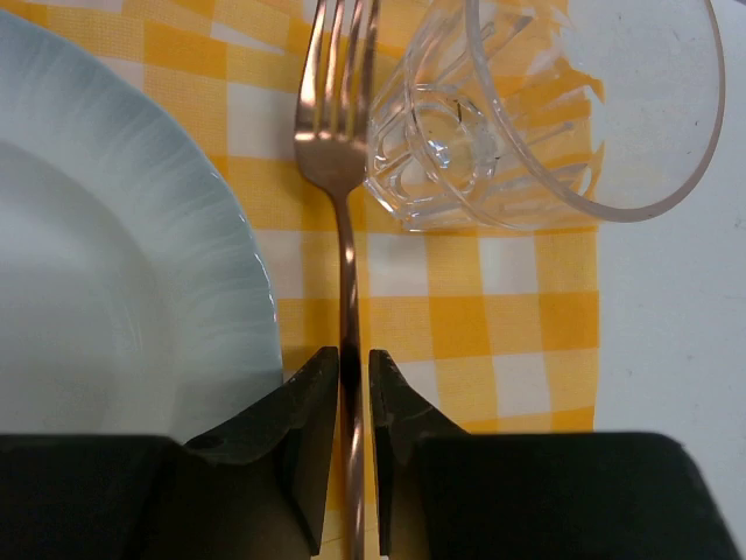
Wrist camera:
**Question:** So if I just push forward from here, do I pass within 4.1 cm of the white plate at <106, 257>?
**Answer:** No

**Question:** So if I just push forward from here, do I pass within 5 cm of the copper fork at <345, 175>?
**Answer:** Yes

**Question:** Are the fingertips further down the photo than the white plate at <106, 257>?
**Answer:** Yes.

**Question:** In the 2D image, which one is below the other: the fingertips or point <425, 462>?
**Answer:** Point <425, 462> appears below the fingertips in the 2D image.

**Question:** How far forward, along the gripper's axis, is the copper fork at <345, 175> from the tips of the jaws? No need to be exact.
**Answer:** Depth-wise, along the approach, the copper fork at <345, 175> lies in front of the fingers by 4 cm.

